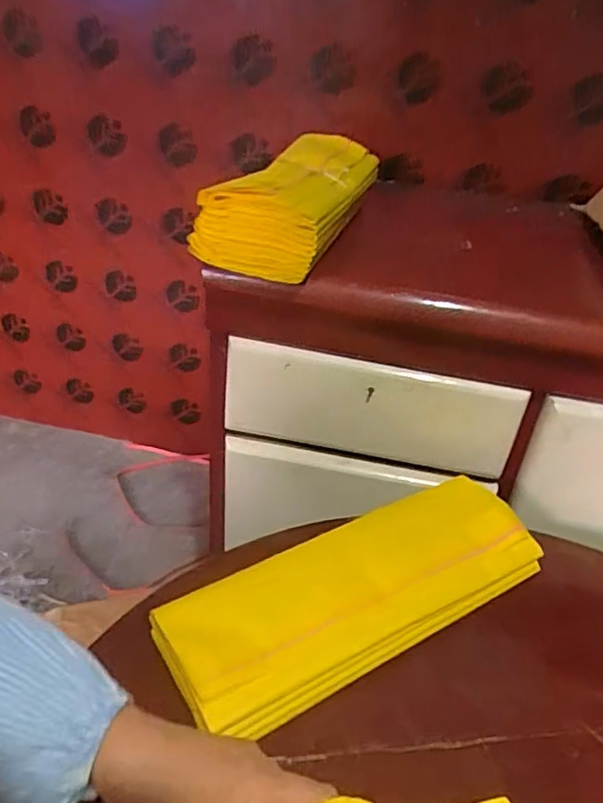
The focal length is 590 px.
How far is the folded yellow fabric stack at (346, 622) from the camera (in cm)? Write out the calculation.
Edge pixels: (178, 689), (519, 519)
Actual size: about 33.9 cm
Apparent size = sqrt((519 - 178)^2 + (689 - 519)^2) = 381 px
Distance from the camera = focal length * actual size / apparent size = 590 * 33.9 / 381 = 52.5 cm
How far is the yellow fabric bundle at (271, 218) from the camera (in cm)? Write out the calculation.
Edge pixels: (196, 203), (360, 203)
Actual size: about 19.1 cm
Apparent size = 360 - 196 = 164 px
Distance from the camera = focal length * actual size / apparent size = 590 * 19.1 / 164 = 68.7 cm
